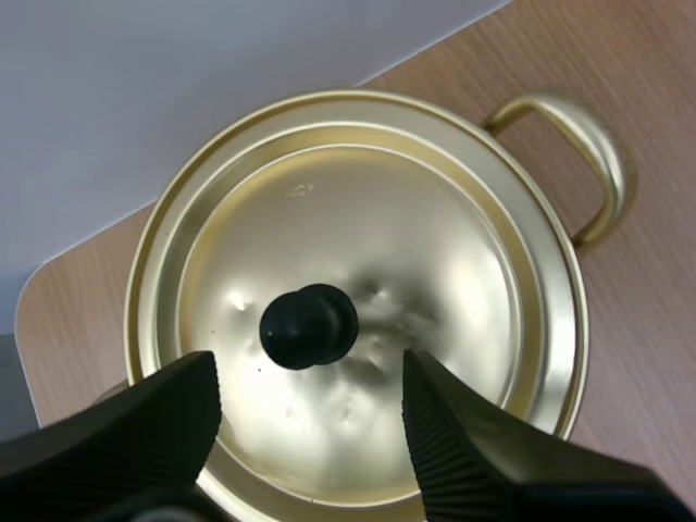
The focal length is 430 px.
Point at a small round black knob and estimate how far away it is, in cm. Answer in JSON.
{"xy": [309, 326], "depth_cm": 12.9}
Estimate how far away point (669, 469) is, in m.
0.186
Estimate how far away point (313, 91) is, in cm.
15.4
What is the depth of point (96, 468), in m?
0.068
